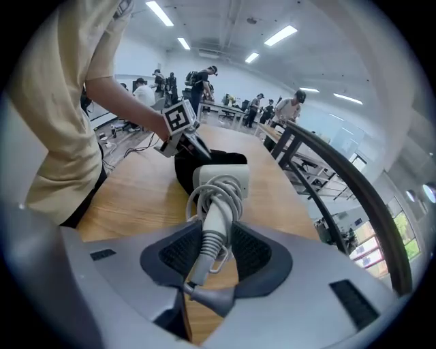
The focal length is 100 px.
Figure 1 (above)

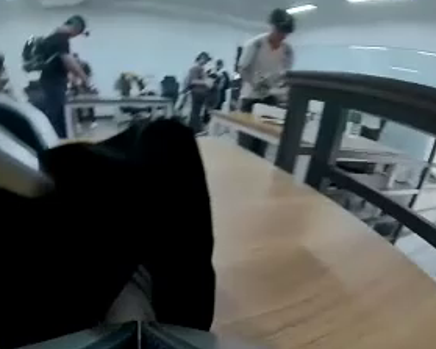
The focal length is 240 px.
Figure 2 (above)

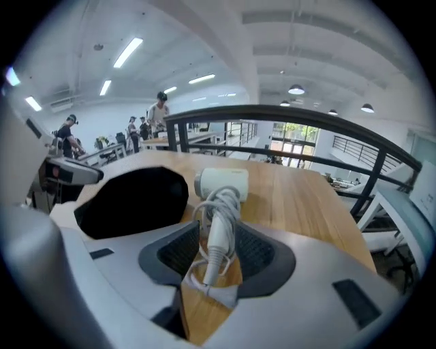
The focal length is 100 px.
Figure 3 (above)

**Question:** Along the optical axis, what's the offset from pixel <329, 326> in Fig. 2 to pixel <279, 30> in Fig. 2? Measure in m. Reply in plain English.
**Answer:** Compared with pixel <329, 326> in Fig. 2, pixel <279, 30> in Fig. 2 is farther from the lens by 1.65 m.

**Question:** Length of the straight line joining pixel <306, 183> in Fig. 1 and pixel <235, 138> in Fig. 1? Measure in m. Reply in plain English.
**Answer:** Measured point to point, pixel <306, 183> in Fig. 1 and pixel <235, 138> in Fig. 1 are 0.56 m apart.

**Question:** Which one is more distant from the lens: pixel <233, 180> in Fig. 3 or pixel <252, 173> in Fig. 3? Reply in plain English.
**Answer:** Of the pair pixel <233, 180> in Fig. 3 and pixel <252, 173> in Fig. 3, the one farther out is pixel <252, 173> in Fig. 3.

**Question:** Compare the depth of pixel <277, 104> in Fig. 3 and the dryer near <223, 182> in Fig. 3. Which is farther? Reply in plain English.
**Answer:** Ranking pixel <277, 104> in Fig. 3 and the dryer near <223, 182> in Fig. 3 by depth, the farther comes out as pixel <277, 104> in Fig. 3.

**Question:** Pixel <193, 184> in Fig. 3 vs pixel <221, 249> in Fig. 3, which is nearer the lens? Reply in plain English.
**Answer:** Out of pixel <193, 184> in Fig. 3 and pixel <221, 249> in Fig. 3, closest to the camera is pixel <221, 249> in Fig. 3.

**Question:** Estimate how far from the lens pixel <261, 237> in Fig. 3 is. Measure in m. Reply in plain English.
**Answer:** Measured from the camera, pixel <261, 237> in Fig. 3 is 0.07 m away.

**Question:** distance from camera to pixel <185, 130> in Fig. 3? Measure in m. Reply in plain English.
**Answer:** Looking through the camera, pixel <185, 130> in Fig. 3 is about 0.72 m away.

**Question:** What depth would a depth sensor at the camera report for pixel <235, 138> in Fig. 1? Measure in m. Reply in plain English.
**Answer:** The picture puts pixel <235, 138> in Fig. 1 at a depth of 0.75 m.

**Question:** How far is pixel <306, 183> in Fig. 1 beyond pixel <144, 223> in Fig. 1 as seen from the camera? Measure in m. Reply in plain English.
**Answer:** Pixel <306, 183> in Fig. 1 is farther from the camera than pixel <144, 223> in Fig. 1 by 0.27 m.

